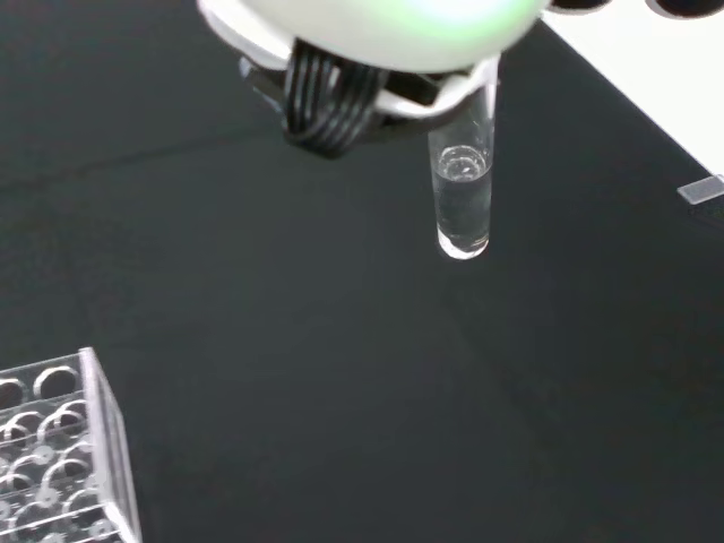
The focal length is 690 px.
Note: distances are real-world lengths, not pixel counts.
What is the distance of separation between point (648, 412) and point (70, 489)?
34.3 centimetres

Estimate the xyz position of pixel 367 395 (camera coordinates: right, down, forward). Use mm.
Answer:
(1, 76, 425)

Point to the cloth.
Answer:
(339, 372)

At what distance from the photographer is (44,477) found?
37.1 cm

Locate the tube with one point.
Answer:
[463, 195]

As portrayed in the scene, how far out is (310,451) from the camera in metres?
0.399

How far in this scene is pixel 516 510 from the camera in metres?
0.391

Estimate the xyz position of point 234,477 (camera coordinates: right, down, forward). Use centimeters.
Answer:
(-7.2, 11.4, 38.5)

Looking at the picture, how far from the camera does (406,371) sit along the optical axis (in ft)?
1.439

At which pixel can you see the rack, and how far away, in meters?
[51, 453], 0.380 meters

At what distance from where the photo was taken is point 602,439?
424mm

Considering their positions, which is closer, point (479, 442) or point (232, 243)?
point (479, 442)

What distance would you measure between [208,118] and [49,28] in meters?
0.183

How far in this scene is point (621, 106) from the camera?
25.00 inches

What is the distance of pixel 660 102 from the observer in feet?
2.109

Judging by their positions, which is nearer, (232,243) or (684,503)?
(684,503)

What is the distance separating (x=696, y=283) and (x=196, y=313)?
0.358 m

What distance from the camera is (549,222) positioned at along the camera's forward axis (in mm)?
535

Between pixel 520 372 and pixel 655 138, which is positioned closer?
pixel 520 372

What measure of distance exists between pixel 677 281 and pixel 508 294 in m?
0.130
